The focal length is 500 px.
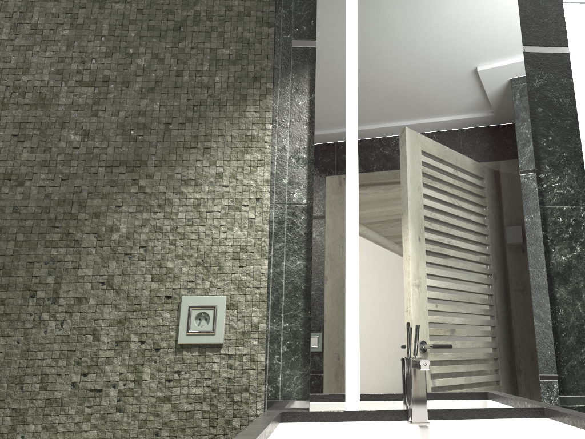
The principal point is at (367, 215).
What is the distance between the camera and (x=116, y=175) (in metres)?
1.49

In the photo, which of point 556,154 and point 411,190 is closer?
point 411,190

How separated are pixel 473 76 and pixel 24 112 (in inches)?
55.0

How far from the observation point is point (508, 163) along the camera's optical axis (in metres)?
1.53

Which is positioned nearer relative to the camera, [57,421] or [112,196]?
[57,421]

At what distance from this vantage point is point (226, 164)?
59.9 inches

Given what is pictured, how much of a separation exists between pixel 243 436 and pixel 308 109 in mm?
999

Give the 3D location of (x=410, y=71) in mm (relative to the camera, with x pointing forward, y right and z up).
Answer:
(1594, 138, 460)

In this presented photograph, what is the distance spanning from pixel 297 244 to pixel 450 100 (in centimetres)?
66

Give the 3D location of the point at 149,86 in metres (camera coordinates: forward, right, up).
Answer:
(1.57, -0.69, 0.41)

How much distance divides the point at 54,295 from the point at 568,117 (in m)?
1.65

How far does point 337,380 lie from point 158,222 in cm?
69

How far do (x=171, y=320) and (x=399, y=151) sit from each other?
82 cm

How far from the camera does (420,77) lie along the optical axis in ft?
5.22

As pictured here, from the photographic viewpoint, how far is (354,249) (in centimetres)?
143

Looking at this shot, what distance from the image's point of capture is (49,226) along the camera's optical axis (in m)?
1.44

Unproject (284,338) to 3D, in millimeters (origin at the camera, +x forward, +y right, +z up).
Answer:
(1401, -232, -345)

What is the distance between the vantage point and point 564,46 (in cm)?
171

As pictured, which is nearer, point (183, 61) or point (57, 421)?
point (57, 421)

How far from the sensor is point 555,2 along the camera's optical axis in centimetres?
175

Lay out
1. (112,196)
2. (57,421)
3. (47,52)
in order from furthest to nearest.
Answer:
(47,52), (112,196), (57,421)

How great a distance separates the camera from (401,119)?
1.55 meters

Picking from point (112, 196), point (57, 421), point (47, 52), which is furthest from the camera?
point (47, 52)
